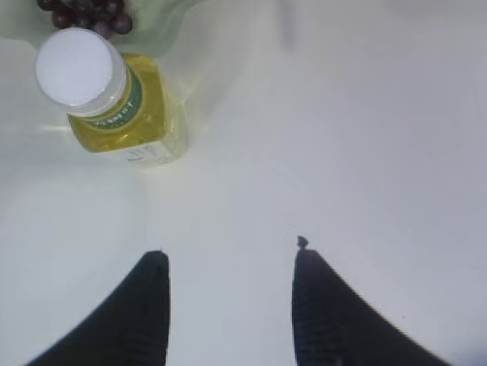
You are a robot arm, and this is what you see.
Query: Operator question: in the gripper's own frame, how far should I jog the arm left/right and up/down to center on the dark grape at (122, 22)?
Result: 9.3 cm to the left, 3.4 cm up
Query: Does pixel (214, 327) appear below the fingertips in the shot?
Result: yes
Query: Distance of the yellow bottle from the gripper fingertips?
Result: 16.0 cm
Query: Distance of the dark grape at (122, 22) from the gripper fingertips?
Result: 35.4 cm
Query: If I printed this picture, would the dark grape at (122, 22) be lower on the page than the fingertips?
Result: no
